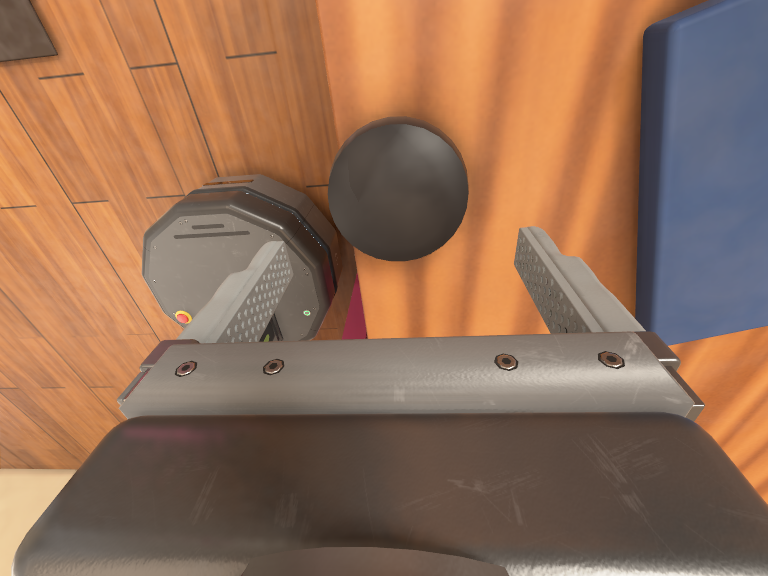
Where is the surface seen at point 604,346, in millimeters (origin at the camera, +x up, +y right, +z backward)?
(-12, 47, -71)

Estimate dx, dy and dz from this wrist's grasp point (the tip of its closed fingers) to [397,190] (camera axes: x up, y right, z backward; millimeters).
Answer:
(39, 0, -30)

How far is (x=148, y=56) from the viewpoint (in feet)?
2.74

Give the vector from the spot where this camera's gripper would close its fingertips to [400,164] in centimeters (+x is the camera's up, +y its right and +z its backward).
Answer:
(5.1, 0.2, -2.1)

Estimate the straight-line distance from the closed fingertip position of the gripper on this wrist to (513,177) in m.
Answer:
0.11

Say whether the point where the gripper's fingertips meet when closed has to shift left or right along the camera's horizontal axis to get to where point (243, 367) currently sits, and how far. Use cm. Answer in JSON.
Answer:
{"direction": "left", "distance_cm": 3.9}

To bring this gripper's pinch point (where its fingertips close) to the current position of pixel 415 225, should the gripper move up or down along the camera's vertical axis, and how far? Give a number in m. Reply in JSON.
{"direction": "up", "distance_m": 0.021}

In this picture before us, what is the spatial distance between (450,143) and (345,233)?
83 millimetres

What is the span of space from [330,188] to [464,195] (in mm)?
81

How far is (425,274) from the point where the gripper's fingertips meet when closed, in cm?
10.5

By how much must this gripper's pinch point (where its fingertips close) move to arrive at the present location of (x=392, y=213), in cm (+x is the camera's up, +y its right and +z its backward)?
(2.8, -0.2, -3.8)

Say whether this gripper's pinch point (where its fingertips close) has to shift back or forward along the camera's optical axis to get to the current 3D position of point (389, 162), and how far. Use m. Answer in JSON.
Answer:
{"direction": "forward", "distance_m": 0.021}

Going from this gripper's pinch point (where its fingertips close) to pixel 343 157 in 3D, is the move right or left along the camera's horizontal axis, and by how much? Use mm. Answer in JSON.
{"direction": "left", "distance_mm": 31}

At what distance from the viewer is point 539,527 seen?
4.4 cm

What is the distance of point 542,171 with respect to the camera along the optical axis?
0.21 meters

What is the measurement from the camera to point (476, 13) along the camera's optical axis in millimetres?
172

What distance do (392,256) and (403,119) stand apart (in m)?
0.08

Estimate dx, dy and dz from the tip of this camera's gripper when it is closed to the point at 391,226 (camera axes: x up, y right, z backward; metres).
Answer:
(0.021, -0.003, -0.043)

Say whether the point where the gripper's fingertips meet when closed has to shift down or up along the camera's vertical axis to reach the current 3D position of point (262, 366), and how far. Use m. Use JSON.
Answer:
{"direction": "down", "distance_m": 0.035}

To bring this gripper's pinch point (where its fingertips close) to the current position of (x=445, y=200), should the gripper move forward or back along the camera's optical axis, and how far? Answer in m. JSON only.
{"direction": "forward", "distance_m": 0.032}
